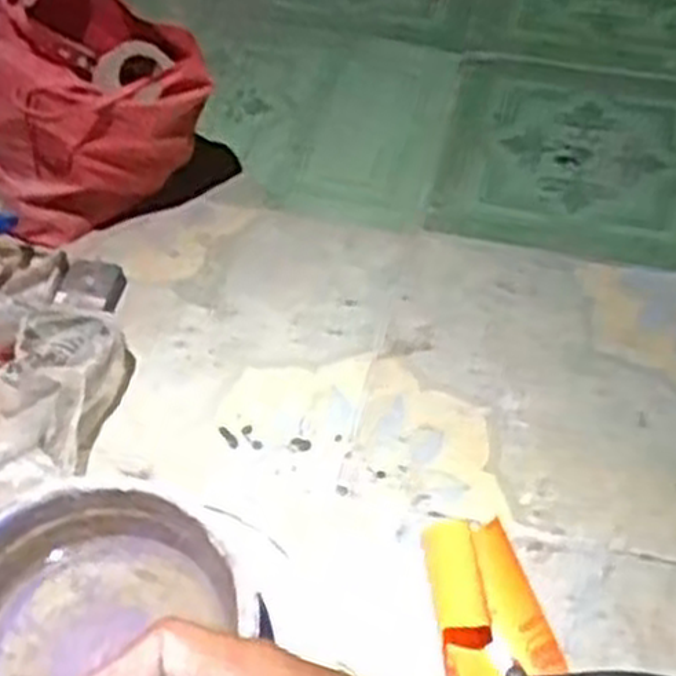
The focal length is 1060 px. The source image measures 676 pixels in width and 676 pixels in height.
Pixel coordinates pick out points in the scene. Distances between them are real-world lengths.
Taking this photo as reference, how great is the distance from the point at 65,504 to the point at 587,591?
22.77 inches

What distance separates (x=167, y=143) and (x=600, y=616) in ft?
2.46

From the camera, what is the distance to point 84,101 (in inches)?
48.83

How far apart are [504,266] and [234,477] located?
1.468ft

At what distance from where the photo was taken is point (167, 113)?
4.194ft

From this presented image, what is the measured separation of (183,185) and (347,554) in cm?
54.0

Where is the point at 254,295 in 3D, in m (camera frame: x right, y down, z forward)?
(-0.104, -0.053, 1.319)

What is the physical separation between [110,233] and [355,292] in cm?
32.4

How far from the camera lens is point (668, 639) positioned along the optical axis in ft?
3.45

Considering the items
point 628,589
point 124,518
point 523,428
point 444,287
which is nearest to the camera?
point 124,518

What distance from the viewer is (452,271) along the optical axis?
1340 millimetres

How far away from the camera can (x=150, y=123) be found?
128.4 centimetres

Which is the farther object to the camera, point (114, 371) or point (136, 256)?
point (136, 256)

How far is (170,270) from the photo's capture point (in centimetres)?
136.3

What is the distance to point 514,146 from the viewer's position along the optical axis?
1469 mm

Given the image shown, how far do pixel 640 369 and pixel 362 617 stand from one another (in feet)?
1.41

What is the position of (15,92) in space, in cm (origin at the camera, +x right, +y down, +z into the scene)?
(-37.2, -28.3, 122.9)

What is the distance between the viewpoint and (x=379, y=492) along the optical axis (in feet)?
3.78

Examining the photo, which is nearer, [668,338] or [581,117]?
[668,338]

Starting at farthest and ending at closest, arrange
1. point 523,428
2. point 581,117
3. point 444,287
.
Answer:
1. point 581,117
2. point 444,287
3. point 523,428

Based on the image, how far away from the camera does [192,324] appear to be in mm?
1296

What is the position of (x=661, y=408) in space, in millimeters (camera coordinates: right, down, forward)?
(366, 79, 1193)

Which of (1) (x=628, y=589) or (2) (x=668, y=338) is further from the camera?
(2) (x=668, y=338)
